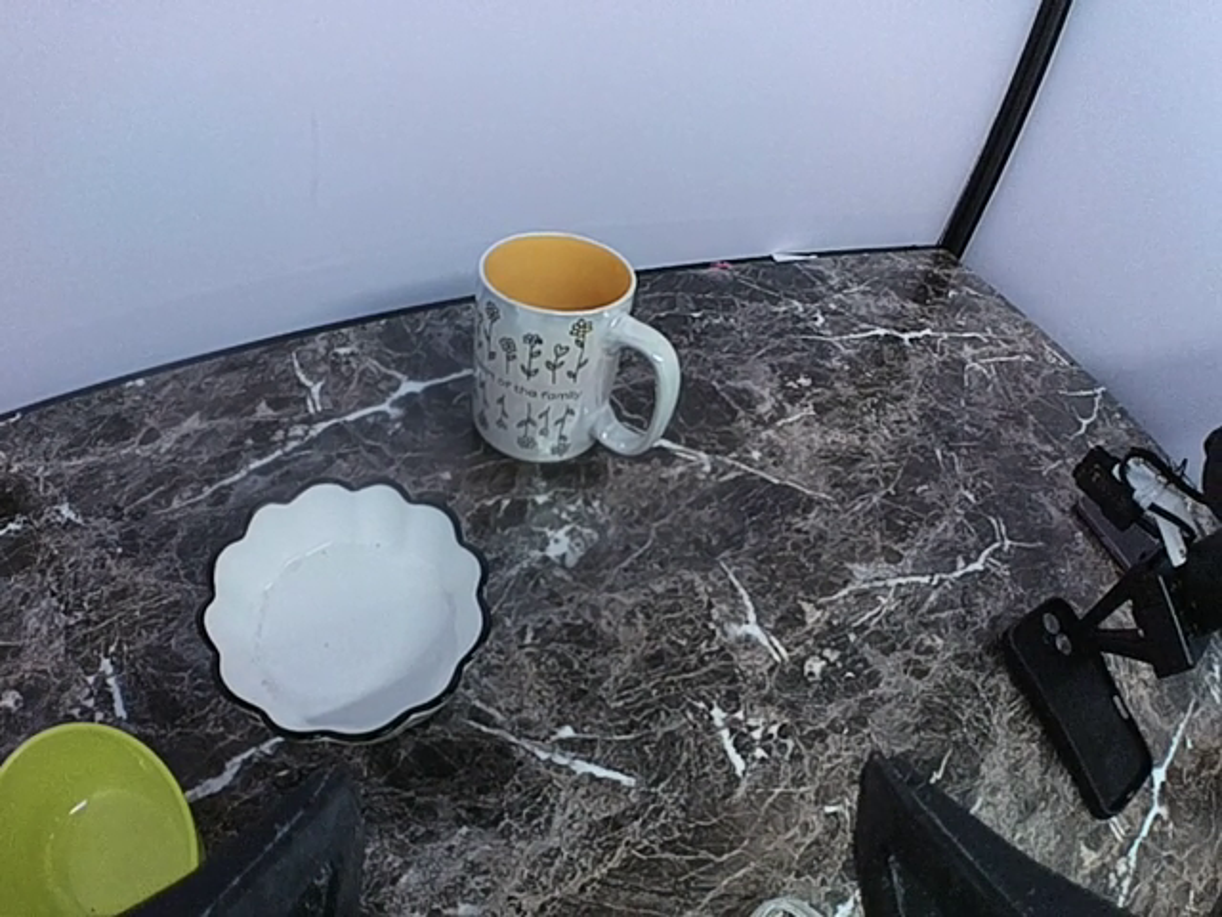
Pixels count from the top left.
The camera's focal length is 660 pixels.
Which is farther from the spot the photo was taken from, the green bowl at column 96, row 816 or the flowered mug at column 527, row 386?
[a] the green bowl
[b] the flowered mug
[b]
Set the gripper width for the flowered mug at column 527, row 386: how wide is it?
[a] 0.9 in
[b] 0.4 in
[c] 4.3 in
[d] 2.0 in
[c]
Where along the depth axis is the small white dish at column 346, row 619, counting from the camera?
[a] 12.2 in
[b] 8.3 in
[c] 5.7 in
[a]
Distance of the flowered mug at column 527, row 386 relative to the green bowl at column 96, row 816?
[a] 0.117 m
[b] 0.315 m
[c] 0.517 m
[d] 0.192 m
[b]
